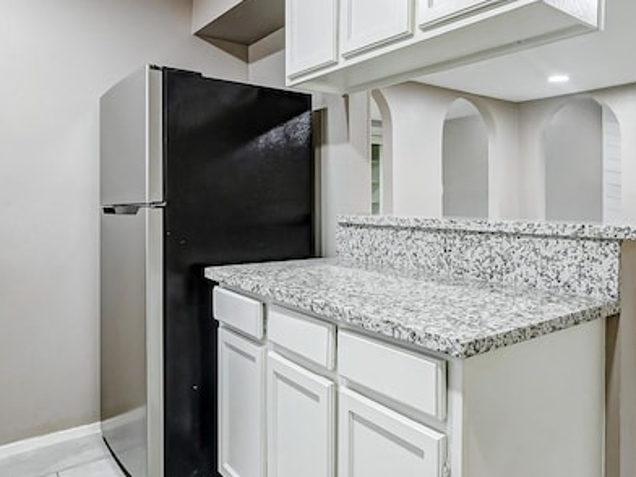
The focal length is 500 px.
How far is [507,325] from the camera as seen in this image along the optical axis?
100 cm

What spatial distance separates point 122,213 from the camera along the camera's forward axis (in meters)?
2.17

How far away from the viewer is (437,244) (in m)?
1.74

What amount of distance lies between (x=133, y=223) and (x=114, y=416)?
3.03 ft

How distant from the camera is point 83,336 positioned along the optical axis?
8.67 ft

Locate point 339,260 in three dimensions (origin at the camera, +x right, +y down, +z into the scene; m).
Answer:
(0.11, 0.09, 2.21)

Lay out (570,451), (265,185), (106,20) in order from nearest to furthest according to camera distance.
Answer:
(570,451)
(265,185)
(106,20)

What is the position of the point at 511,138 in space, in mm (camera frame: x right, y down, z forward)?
(2132, -1093, 5255)

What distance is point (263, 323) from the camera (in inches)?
65.6

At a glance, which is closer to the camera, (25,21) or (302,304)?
(302,304)

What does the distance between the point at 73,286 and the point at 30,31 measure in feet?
3.96

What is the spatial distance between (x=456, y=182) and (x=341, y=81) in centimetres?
519

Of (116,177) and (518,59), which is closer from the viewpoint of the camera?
(116,177)

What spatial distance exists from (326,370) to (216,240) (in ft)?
3.00

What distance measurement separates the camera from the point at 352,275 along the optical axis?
5.80ft

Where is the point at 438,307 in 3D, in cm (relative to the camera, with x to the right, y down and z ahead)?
(29, 17, 119)

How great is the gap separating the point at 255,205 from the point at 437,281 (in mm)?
909

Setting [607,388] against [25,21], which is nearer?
[607,388]

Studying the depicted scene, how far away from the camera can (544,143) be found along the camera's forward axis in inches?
204

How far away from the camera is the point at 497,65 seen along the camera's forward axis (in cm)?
378

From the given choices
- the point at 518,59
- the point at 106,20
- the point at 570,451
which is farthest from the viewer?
the point at 518,59

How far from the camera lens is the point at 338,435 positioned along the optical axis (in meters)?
1.30

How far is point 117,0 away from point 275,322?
6.59 feet
